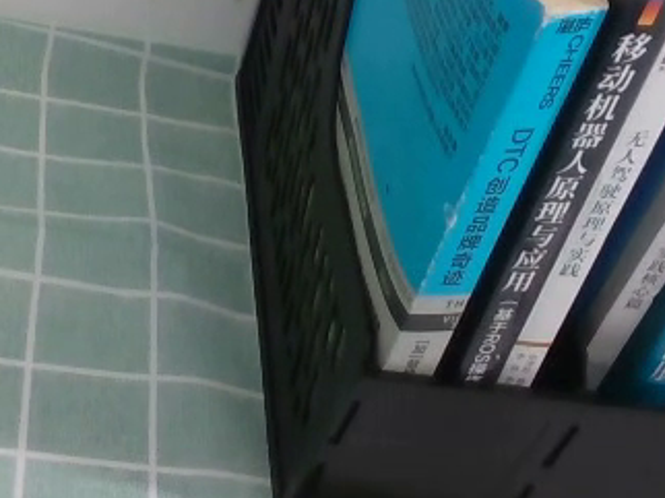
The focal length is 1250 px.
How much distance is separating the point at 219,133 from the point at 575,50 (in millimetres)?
355

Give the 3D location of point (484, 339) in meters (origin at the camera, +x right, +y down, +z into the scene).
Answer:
(0.051, 0.030, 0.422)

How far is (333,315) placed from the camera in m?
0.481

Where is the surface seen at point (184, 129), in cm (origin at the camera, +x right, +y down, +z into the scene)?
(-7.8, -6.3, 65.9)

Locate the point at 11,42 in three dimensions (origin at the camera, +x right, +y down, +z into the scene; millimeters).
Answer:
(-171, -110, 660)

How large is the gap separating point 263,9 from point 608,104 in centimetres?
34.7

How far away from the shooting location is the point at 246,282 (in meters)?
0.593

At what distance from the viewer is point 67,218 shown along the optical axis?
0.585 m

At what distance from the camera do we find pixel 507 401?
44.9 centimetres

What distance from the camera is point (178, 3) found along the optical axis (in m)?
0.680

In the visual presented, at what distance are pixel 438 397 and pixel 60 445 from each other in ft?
0.511

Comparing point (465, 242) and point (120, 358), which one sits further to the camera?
point (120, 358)

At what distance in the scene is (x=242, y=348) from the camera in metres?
0.562

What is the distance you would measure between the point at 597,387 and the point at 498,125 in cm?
17.5

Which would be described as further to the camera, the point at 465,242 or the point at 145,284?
the point at 145,284

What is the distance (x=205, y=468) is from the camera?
1.673ft

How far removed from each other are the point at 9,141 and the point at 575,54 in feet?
1.157

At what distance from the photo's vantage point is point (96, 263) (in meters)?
0.570

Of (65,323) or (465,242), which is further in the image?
(65,323)

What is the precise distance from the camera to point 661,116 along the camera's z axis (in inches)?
14.11

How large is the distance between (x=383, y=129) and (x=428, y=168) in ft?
0.174
